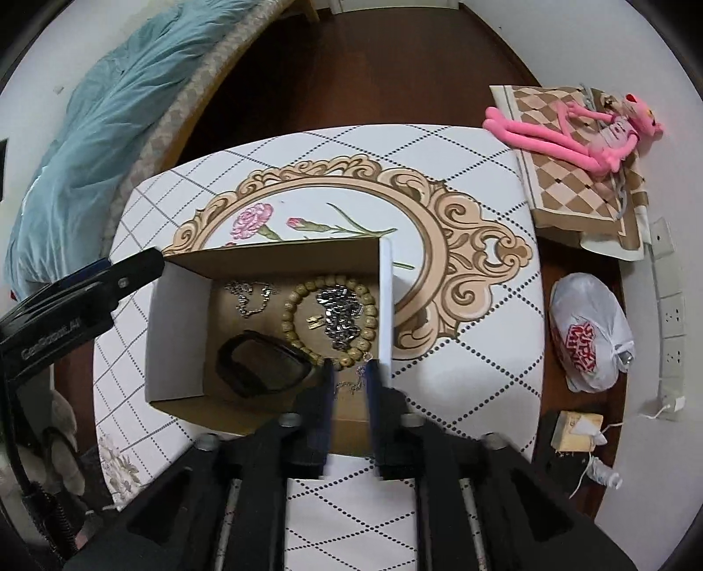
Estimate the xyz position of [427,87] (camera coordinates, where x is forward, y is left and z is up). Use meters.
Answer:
(0.810, -0.313, 0.848)

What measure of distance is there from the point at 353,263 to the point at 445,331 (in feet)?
0.286

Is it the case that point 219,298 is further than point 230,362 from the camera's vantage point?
Yes

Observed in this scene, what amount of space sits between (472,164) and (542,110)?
1.888 feet

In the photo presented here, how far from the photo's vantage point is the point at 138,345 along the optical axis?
0.260 meters

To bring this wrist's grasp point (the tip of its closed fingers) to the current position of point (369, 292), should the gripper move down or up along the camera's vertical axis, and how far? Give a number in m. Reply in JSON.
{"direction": "up", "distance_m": 0.042}

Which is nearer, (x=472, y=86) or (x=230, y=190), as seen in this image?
(x=230, y=190)

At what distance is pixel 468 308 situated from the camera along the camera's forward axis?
0.197 meters

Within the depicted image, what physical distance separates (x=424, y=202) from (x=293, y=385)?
0.188 m

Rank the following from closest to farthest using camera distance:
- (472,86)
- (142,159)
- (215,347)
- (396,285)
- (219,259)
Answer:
(219,259)
(396,285)
(215,347)
(142,159)
(472,86)

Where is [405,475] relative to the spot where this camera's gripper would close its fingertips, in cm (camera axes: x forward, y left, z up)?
(-6.4, -1.5, -1.5)

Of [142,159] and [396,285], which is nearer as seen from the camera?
[396,285]

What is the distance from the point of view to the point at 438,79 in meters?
0.811

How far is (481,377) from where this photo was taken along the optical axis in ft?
0.603

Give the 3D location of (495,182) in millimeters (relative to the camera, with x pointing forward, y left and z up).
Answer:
(212, -137, 109)

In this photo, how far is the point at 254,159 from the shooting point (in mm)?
276

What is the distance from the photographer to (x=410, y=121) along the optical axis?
78.4cm

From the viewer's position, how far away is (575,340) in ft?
1.346

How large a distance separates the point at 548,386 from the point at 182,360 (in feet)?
2.457

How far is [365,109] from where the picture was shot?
83.1 cm

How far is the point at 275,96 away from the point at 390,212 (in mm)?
1181

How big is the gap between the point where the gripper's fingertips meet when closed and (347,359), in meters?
0.072

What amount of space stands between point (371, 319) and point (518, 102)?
72.1 centimetres

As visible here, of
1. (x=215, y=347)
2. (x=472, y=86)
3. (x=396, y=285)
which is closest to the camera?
(x=396, y=285)

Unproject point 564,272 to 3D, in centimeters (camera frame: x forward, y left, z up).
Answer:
(56.9, -58.8, 7.1)

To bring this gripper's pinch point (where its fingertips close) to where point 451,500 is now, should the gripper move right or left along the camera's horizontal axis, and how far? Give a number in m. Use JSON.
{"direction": "right", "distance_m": 0.021}

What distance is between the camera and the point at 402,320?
206 millimetres
